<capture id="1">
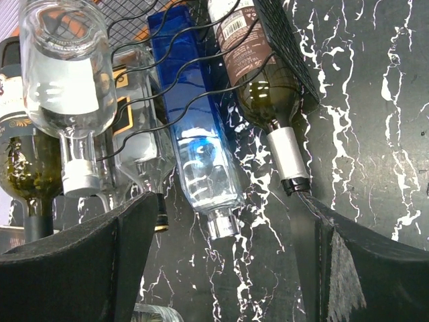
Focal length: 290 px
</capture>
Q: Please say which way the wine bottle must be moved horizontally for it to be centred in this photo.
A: Right.
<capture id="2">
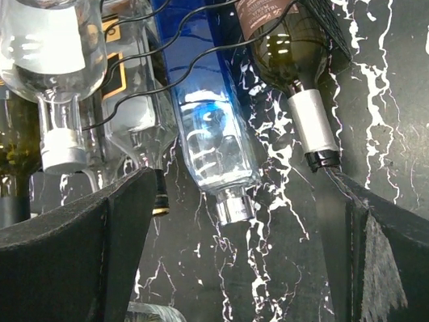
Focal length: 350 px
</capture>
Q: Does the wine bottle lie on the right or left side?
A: Left.
